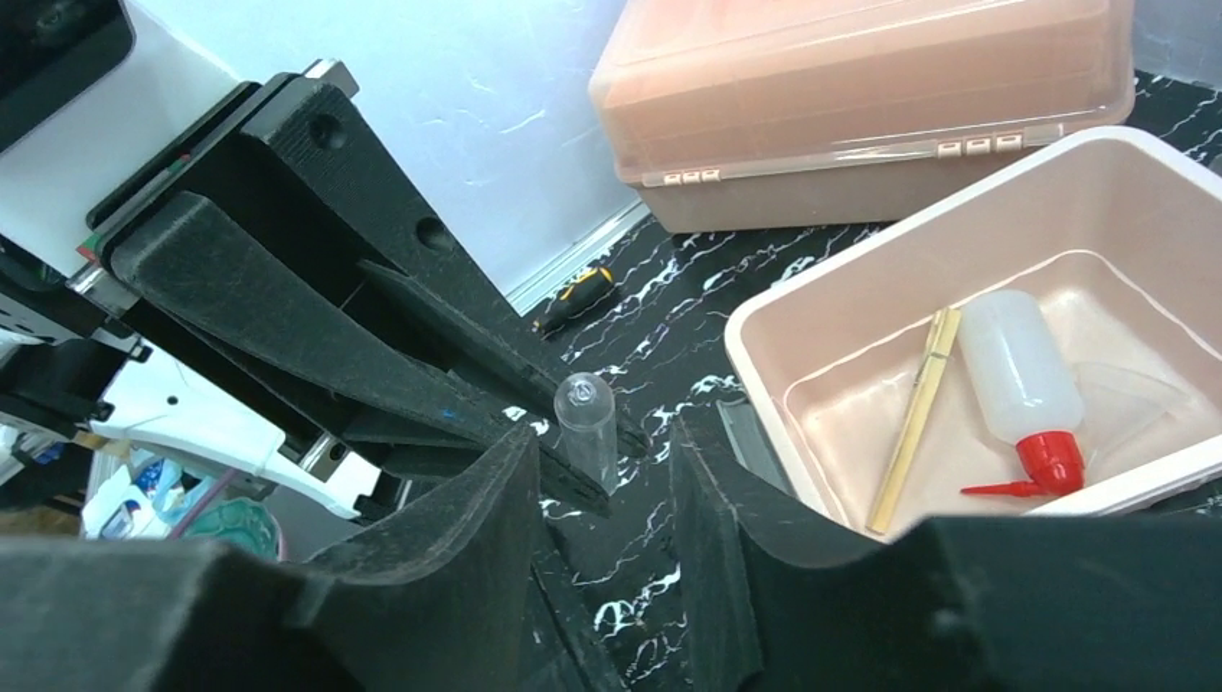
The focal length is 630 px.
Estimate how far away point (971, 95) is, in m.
0.46
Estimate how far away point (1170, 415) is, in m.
0.42
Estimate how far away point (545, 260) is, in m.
0.87
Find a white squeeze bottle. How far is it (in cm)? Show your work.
Position in the image: (1029, 397)
Opposite edges: (1018, 291), (1024, 496)
Apparent size = √((1024 - 1018)² + (496 - 291)²) = 205 px
Physical size ≈ 14.8 cm
Distance = focal length · physical size / apparent size = 630 · 14.8 / 205 = 45.5 cm
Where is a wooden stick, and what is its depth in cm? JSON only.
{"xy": [944, 327], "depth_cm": 47.1}
